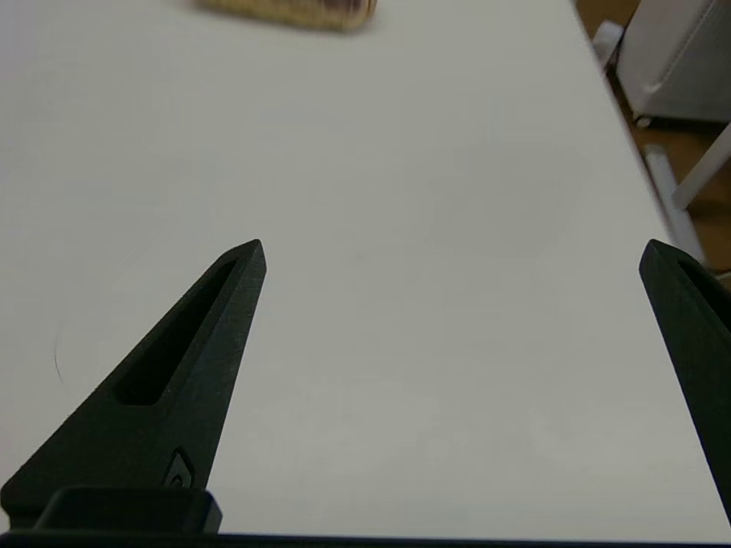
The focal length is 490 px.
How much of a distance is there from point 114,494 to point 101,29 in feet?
1.574

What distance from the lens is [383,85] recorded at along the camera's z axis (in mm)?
415

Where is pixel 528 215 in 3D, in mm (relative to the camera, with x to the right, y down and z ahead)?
(117, -42, 343)

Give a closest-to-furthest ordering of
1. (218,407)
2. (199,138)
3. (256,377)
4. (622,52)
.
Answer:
(218,407), (256,377), (199,138), (622,52)

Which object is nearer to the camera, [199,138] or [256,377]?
[256,377]

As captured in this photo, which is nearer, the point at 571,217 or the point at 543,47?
the point at 571,217

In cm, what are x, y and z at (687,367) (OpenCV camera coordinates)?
(6.9, 2.0, 10.0)

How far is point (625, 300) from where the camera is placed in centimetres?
30.7

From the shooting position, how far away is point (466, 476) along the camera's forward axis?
0.800 ft

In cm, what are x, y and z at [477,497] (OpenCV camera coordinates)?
(5.5, 11.1, 23.9)

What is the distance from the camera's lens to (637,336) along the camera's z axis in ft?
0.958

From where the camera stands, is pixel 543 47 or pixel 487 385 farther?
pixel 543 47

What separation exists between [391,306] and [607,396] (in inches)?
5.30

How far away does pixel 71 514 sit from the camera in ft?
0.205

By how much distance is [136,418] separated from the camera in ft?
0.260

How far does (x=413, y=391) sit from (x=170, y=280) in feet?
0.507

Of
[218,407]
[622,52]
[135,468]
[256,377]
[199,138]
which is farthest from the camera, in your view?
[622,52]

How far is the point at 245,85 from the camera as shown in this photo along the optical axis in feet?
1.323

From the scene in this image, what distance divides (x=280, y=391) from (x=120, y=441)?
193 mm

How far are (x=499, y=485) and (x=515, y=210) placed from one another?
18.8 centimetres

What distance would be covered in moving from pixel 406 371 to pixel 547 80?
31.8cm

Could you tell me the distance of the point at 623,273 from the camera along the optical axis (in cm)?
31.8

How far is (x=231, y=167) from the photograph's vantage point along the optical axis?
0.350 m
